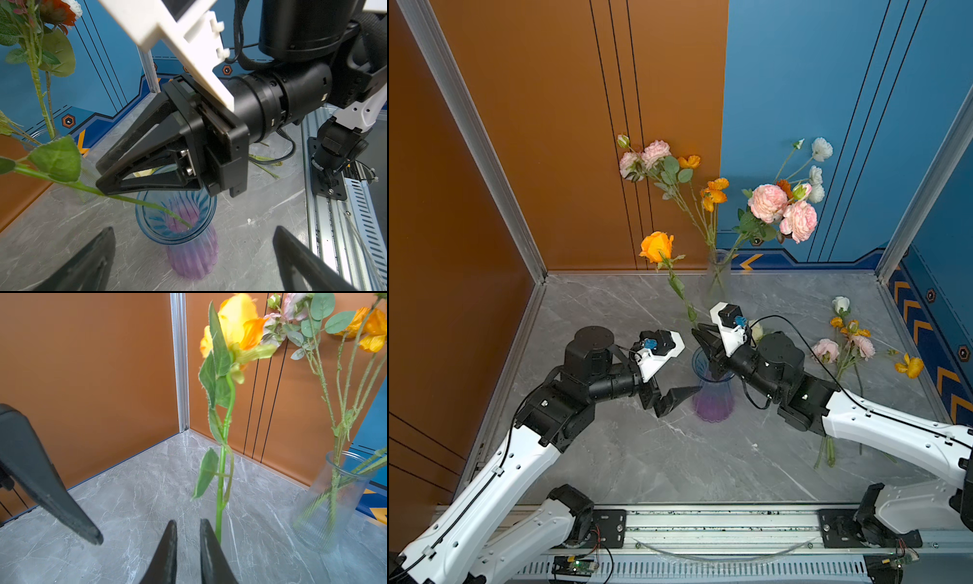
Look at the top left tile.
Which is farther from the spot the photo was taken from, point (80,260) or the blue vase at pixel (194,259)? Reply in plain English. I think the blue vase at pixel (194,259).
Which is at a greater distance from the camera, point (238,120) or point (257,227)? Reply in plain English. Point (257,227) sits farther back.
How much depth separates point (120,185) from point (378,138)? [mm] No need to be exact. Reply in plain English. 379 mm farther.
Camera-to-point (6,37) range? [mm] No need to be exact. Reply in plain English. Estimated at 240 mm.
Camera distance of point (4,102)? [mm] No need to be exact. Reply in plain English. 416 mm.
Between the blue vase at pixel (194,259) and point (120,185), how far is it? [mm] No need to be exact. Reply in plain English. 215 mm or so.
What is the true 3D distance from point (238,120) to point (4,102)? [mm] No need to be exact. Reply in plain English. 607 mm
